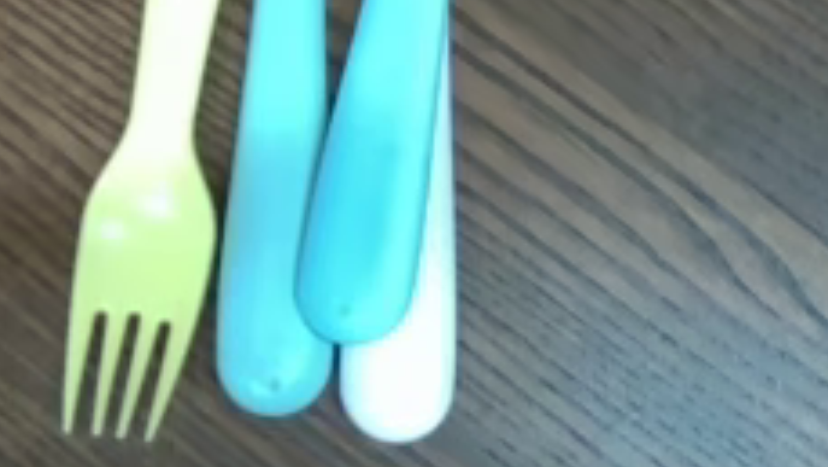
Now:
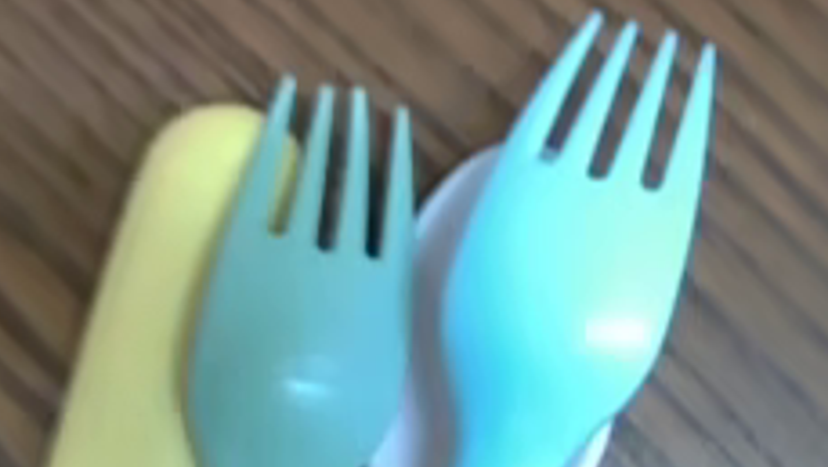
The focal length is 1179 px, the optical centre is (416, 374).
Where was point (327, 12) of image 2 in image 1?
out of view
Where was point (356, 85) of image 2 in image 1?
out of view
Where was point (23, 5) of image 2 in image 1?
out of view
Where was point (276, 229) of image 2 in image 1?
out of view
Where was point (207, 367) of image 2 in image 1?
out of view
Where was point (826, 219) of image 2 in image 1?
out of view
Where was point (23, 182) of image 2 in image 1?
out of view
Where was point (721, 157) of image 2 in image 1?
out of view
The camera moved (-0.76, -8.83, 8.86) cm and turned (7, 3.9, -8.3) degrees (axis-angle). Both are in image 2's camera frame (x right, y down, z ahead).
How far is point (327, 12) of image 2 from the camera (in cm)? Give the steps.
In image 1: out of view, so can't triangulate
Estimated depth ~ 16.2 cm
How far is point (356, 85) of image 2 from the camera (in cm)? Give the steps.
In image 1: out of view, so can't triangulate
Estimated depth ~ 16.1 cm
